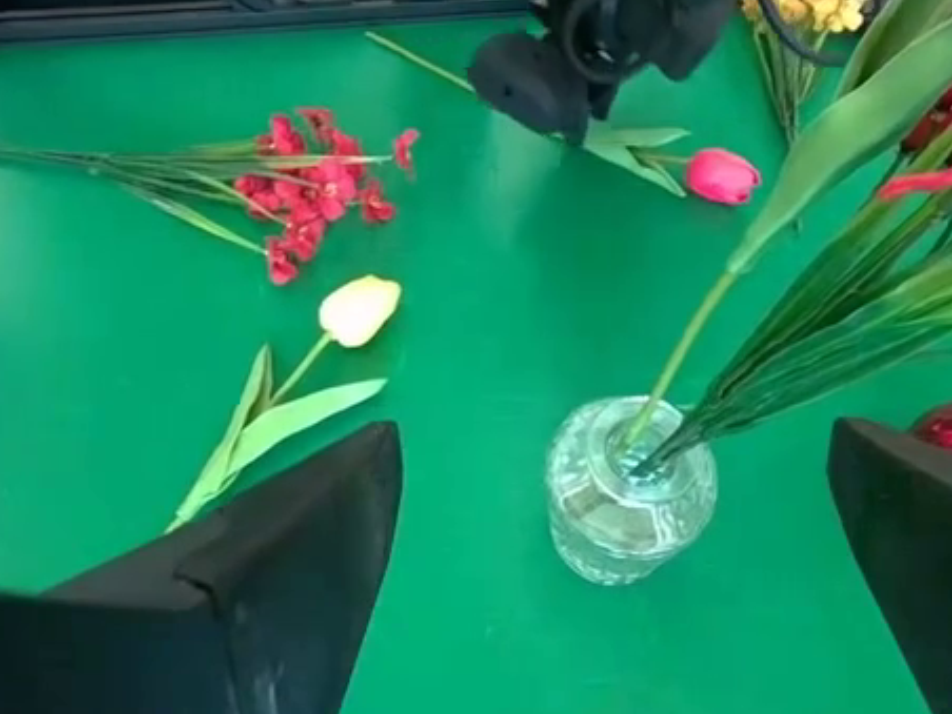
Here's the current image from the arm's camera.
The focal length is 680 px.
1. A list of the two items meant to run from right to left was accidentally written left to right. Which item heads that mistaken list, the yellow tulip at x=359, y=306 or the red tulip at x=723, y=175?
the yellow tulip
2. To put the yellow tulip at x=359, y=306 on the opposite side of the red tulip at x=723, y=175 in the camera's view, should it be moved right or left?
right
